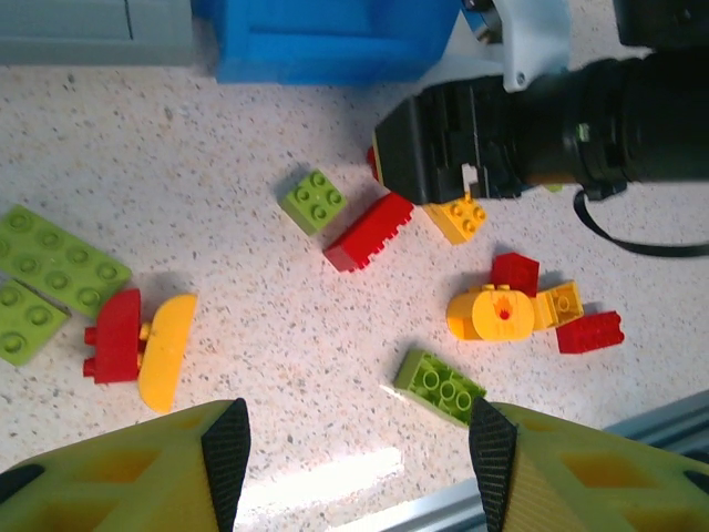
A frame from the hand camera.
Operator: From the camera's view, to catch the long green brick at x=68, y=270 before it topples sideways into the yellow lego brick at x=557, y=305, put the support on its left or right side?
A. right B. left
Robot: A. right
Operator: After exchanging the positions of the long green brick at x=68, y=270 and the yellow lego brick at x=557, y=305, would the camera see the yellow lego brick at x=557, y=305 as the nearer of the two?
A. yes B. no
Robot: A. yes
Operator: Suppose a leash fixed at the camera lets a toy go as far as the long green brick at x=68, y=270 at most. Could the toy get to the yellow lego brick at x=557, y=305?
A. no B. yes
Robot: A. no
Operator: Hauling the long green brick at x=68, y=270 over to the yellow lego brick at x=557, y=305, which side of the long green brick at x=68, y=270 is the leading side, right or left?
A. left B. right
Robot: B. right
